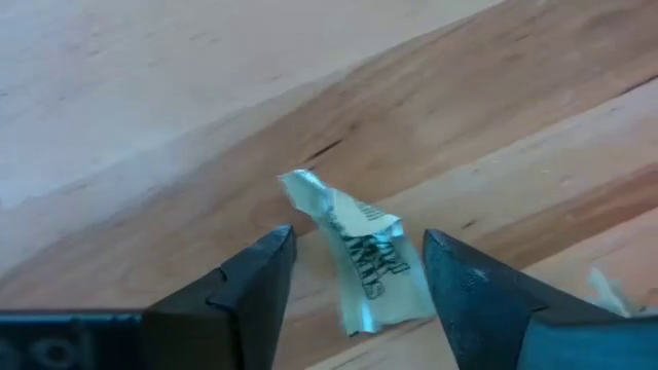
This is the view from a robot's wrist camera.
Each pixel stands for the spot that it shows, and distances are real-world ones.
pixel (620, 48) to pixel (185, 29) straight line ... 13 cm
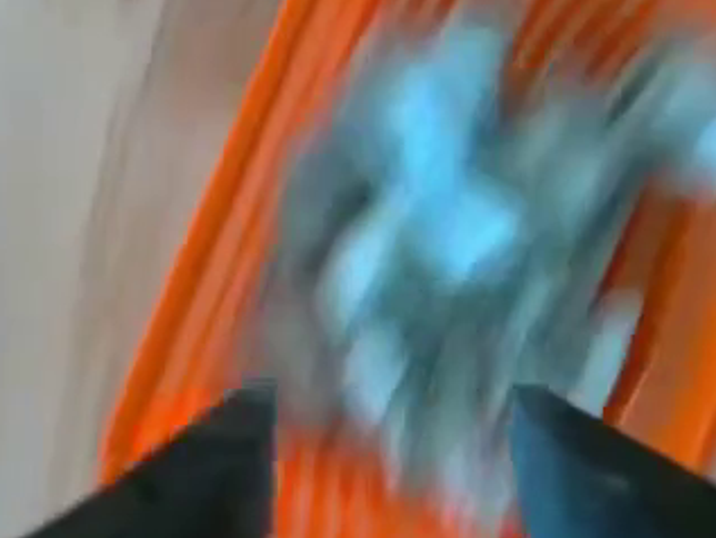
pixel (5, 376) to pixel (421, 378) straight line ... 11 cm
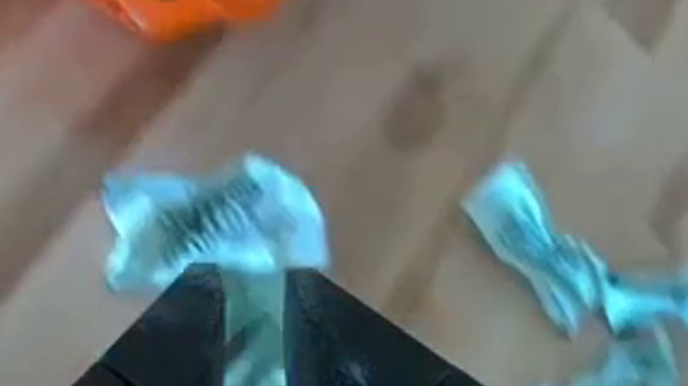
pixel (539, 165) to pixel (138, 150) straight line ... 14 cm
